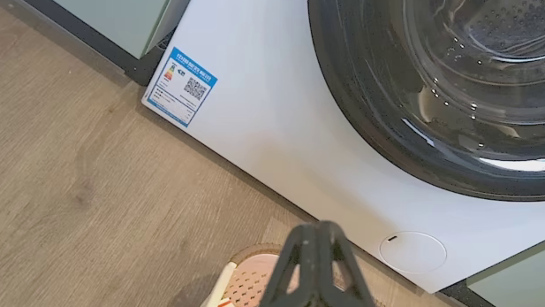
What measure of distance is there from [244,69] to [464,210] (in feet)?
1.210

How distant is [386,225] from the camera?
671mm

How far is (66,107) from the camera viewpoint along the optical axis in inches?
24.96

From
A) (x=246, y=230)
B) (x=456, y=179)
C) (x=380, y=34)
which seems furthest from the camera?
(x=246, y=230)

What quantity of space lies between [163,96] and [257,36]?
184mm

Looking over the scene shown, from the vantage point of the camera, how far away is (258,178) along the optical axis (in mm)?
695

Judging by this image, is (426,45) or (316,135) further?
(316,135)

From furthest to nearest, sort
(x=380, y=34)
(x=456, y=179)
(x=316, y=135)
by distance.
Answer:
(x=316, y=135) → (x=456, y=179) → (x=380, y=34)

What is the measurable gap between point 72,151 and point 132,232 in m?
0.133

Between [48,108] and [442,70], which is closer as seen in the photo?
[442,70]

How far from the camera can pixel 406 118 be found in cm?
51.1

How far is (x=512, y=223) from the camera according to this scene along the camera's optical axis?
59.5 centimetres

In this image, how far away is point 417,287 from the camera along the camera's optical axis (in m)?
0.795

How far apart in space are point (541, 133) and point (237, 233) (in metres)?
0.431

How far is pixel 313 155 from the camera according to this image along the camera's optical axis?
62.7 cm

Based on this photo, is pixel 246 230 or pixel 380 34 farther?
pixel 246 230

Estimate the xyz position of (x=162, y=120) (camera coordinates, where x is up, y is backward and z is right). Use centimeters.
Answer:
(5.0, -70.6, -16.9)

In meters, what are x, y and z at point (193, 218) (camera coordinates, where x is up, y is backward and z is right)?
(-0.092, -0.627, -0.110)

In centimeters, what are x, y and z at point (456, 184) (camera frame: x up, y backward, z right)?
(-3.9, -53.3, 23.6)

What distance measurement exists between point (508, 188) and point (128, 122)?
0.535 metres

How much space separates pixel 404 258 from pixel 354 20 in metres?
0.429

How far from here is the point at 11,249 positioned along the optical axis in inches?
19.37

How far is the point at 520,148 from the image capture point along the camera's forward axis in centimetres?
49.1
